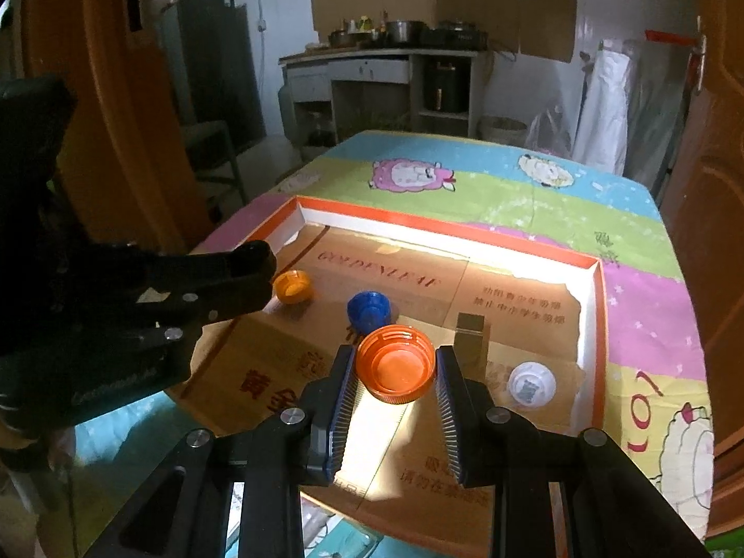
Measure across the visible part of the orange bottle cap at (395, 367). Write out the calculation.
Actual span ~ 3.2 cm
Endpoints: (395, 324), (395, 404)
Apparent span = 404 - 324 = 80 px
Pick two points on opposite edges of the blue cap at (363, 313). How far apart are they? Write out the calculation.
Actual span ~ 3.2 cm
Endpoints: (348, 321), (389, 301)
Apparent span = sqrt((389 - 348)**2 + (321 - 301)**2) = 46 px
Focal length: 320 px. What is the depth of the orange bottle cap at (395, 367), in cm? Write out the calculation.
Distance from the camera = focal length * actual span / apparent span = 320 * 3.2 / 80 = 12.8 cm
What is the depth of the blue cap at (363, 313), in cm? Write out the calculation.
Distance from the camera = focal length * actual span / apparent span = 320 * 3.2 / 46 = 22.3 cm
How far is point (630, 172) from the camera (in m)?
1.174
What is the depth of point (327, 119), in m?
1.864
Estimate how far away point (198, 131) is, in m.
1.217
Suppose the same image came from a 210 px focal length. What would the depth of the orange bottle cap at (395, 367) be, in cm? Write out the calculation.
Distance from the camera = focal length * actual span / apparent span = 210 * 3.2 / 80 = 8.4 cm
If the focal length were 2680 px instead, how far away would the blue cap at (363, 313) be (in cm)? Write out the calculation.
Distance from the camera = focal length * actual span / apparent span = 2680 * 3.2 / 46 = 186.4 cm
